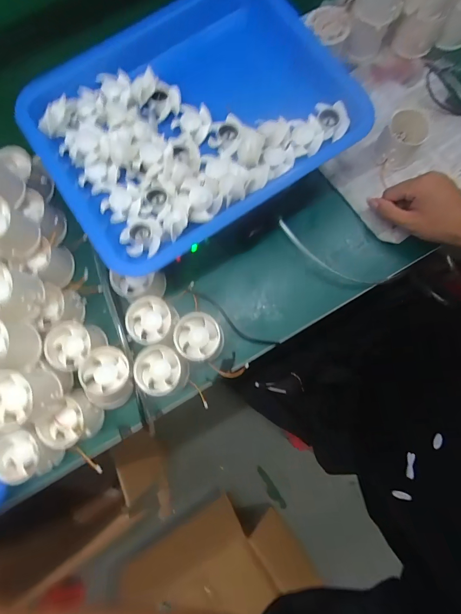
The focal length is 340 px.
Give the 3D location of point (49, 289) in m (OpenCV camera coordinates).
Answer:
(-0.208, -0.020, 0.387)

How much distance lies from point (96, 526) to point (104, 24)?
1228 millimetres

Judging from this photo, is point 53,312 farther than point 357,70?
No

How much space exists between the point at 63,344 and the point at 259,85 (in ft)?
1.508

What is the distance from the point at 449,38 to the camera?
47.2 cm

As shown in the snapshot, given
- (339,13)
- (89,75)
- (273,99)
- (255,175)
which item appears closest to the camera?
(255,175)

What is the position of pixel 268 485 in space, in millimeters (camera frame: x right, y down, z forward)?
(121, 566, 1068)

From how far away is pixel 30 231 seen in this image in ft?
1.259

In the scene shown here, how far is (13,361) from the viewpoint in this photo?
0.348 m

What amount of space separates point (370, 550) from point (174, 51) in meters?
1.154

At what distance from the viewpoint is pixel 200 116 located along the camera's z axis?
1.261 feet

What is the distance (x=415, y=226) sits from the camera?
0.398m

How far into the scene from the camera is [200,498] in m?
1.036

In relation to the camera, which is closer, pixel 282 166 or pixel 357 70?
pixel 282 166

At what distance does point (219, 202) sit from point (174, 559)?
1.011 meters

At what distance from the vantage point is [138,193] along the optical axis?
14.71 inches

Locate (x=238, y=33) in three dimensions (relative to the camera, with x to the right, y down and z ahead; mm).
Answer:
(11, -357, 438)

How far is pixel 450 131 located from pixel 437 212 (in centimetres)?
16.6

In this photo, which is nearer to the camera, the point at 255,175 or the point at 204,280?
the point at 255,175

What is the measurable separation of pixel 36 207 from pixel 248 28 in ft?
1.158

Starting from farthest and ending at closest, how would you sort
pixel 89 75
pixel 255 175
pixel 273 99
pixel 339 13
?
1. pixel 273 99
2. pixel 339 13
3. pixel 89 75
4. pixel 255 175

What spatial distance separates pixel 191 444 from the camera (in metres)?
1.102

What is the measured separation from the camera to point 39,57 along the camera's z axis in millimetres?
541
